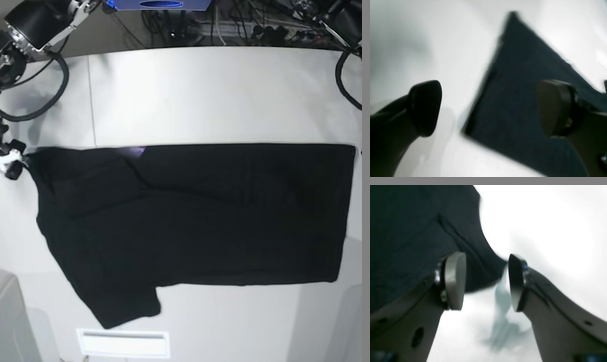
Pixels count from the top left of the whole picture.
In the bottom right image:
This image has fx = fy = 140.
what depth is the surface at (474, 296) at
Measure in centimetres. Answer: Approx. 23.7 cm
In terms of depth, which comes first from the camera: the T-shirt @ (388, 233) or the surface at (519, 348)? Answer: The surface at (519, 348)
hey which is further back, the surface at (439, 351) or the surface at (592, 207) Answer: The surface at (439, 351)
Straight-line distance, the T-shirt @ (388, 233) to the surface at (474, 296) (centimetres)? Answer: Approx. 22.7 cm
